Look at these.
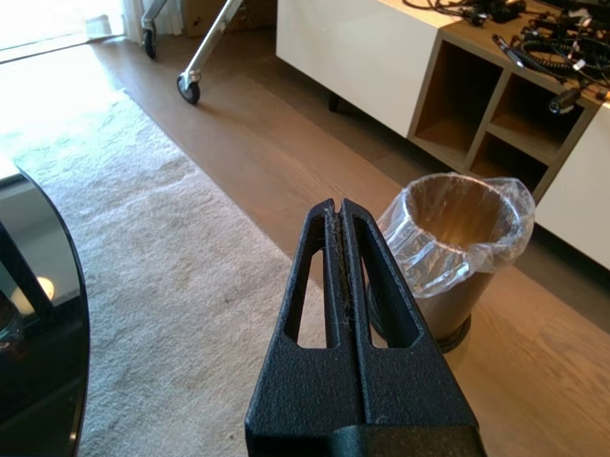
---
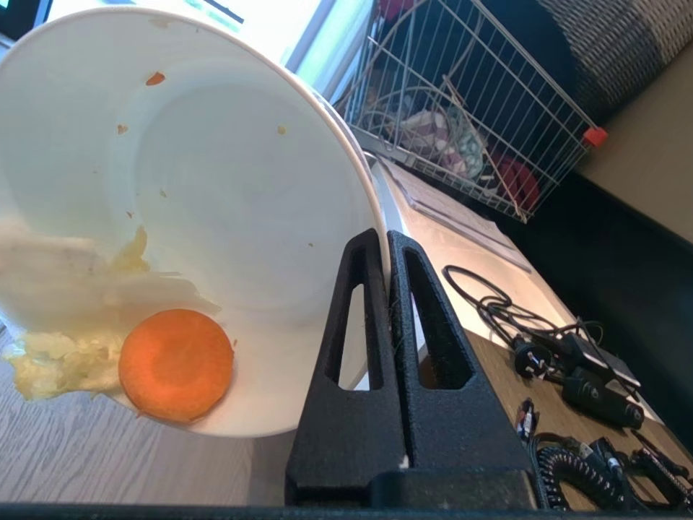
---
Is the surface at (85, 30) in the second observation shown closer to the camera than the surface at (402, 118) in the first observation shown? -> Yes
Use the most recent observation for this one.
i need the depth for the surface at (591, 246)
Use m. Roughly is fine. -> 0.9 meters
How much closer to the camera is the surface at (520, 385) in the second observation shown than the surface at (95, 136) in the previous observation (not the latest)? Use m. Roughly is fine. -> 0.9 meters
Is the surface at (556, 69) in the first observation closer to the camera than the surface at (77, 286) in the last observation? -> No
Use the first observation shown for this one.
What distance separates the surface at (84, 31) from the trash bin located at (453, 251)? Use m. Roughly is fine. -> 1.8 meters
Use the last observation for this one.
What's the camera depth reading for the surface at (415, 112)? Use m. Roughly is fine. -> 0.9 meters
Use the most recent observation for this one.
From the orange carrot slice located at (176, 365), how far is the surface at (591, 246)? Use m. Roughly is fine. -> 0.9 meters
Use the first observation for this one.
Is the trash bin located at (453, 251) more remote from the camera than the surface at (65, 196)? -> No
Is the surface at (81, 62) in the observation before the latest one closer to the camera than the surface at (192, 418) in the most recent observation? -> No
